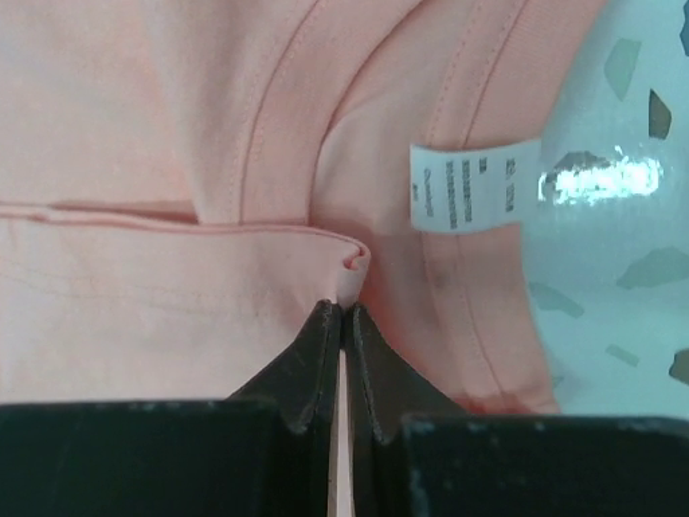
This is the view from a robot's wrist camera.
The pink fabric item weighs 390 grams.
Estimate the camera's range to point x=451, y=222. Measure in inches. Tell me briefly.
Looking through the camera, point x=451, y=222 is about 5.8in away.
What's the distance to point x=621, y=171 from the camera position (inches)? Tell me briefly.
From the viewpoint of this photo, point x=621, y=171 is 5.5in away.
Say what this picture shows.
The picture shows a dark gripper pinching the edge of a pink piece of fabric on a pale speckled surface.
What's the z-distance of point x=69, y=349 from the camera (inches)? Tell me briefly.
Point x=69, y=349 sits 7.8in from the camera.
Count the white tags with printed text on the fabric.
There is one white tag with printed text.
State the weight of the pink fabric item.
The pink fabric item weighs 390 grams.
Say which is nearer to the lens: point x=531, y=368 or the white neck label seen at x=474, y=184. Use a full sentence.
The nearer to the camera, of point x=531, y=368 and the white neck label seen at x=474, y=184, is the white neck label seen at x=474, y=184.
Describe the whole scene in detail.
A dark two-fingered gripper reaches in from the bottom and pinches the edge of a piece of pale pink fabric. The fabric has stitched hems and a white printed tag, and it covers much of the view. To the right is a pale, shiny surface with scattered grey and greenish chip-like patches and a bright reflection.
